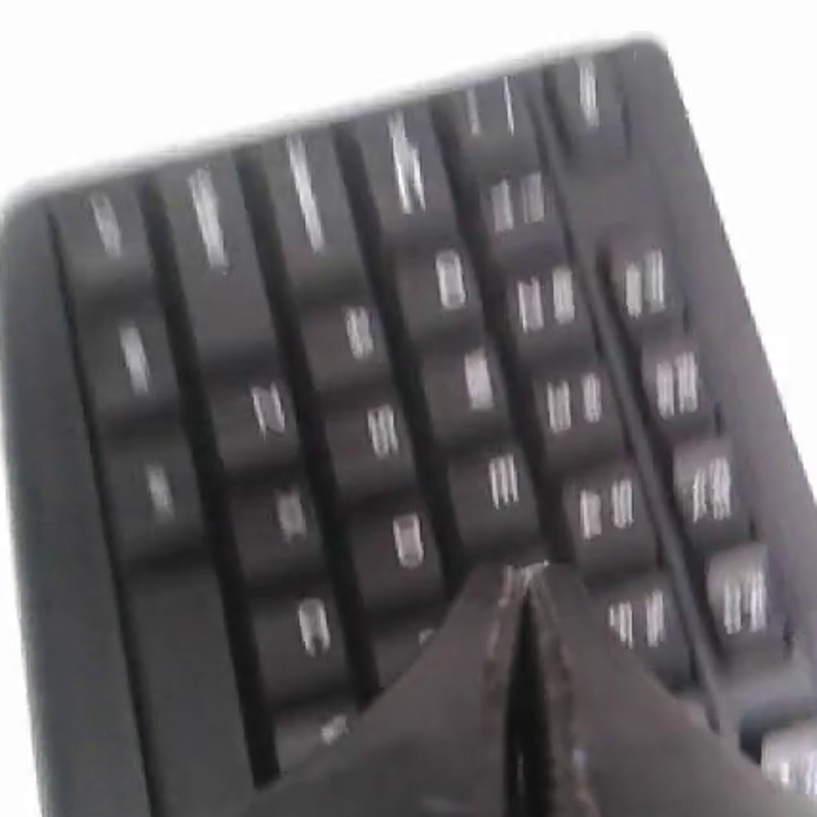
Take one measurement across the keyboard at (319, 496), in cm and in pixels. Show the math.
Actual size: about 14.2 cm
Endpoints: (16, 532), (791, 440)
Size in pixels = sqrt((791 - 16)^2 + (532 - 440)^2) = 780 px
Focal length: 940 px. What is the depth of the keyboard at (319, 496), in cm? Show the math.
Depth = focal length * actual size / size in pixels = 940 * 14.2 / 780 = 17.1 cm
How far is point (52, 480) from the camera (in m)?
0.172
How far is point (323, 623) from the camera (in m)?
0.163
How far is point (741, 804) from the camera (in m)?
0.063
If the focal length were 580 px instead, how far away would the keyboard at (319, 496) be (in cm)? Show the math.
Depth = focal length * actual size / size in pixels = 580 * 14.2 / 780 = 10.6 cm
